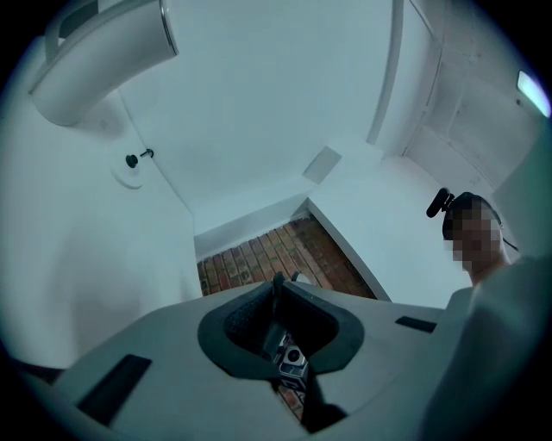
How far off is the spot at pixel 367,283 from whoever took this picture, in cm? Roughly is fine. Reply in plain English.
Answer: Seen from the camera, the spot at pixel 367,283 lies at a depth of 49 centimeters.
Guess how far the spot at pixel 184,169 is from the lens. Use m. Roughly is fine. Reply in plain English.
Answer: In camera coordinates, the spot at pixel 184,169 has a depth of 0.44 meters.
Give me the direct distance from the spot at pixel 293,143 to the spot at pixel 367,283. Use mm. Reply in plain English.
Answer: A string stretched from the spot at pixel 293,143 to the spot at pixel 367,283 would measure 753 millimeters.
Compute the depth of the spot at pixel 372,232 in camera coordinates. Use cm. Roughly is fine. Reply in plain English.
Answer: The camera is separated from the spot at pixel 372,232 by 55 centimeters.
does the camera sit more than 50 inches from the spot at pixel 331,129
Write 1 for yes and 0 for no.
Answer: 0
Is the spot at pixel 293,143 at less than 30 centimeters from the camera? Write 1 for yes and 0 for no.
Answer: 0
